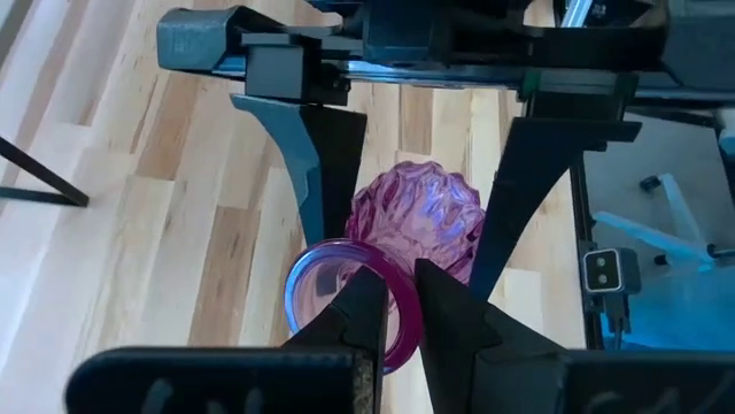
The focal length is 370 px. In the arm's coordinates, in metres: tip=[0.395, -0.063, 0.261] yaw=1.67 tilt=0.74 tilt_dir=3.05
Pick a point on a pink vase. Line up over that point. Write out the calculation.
Pink vase: pixel (417, 216)
Where the gripper would land: (334, 330)
Error right in the image ~ 0.012 m
Error up in the image ~ 0.027 m
Image right, in the arm's axes = (cos(yaw), sin(yaw)) = (cos(1.67), sin(1.67)) = (-0.099, 0.995)
Image up, in the arm's axes = (-sin(yaw), cos(yaw)) = (-0.995, -0.099)
Move = error right * image right + error up * image up = 0.012 * (-0.099, 0.995) + 0.027 * (-0.995, -0.099) = (-0.028, 0.009) m
New position = tip + move = (0.395, -0.063) + (-0.028, 0.009) = (0.367, -0.054) m
Distance to move = sqrt((-0.028)**2 + 0.009**2) = 0.029 m
Lined up before the move (within 0.02 m)? 0.029 >= 0.02, so no
